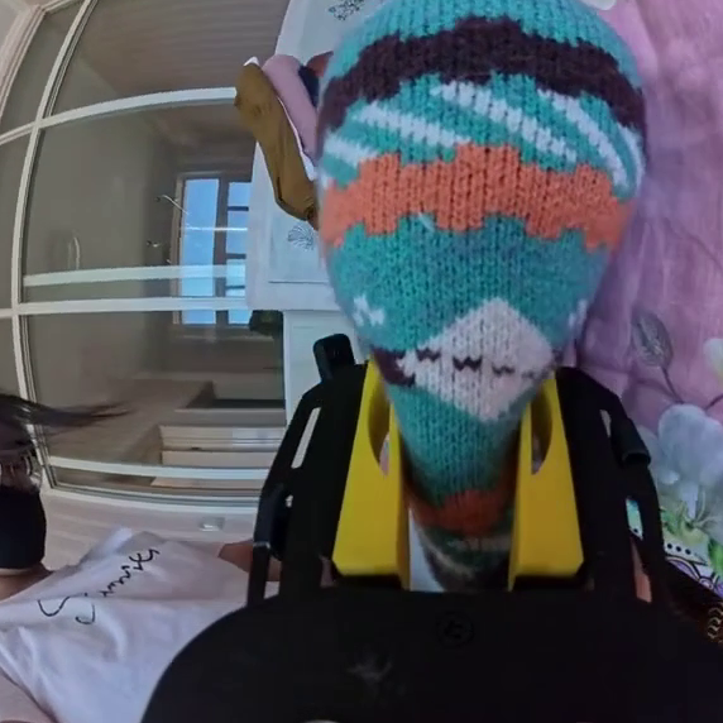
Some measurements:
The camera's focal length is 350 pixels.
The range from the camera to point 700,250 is 9.8 cm.
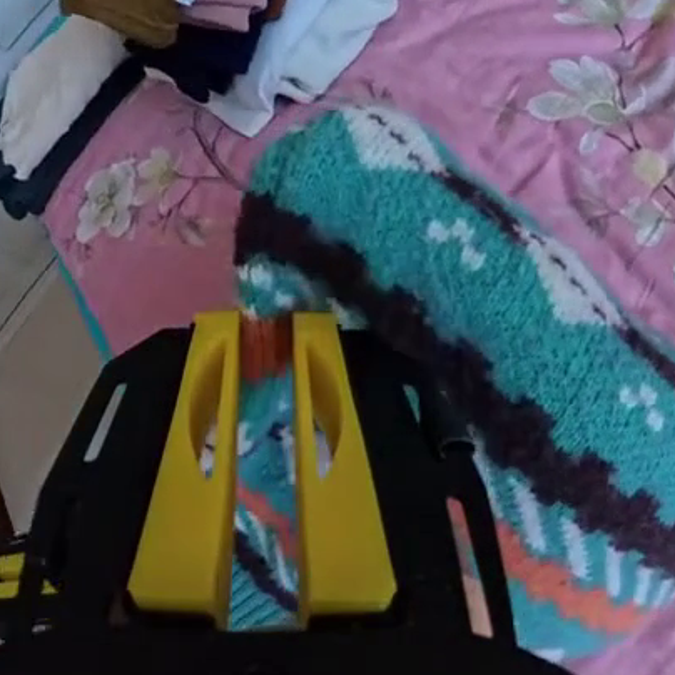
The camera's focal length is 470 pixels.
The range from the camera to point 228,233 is 46.9 cm.
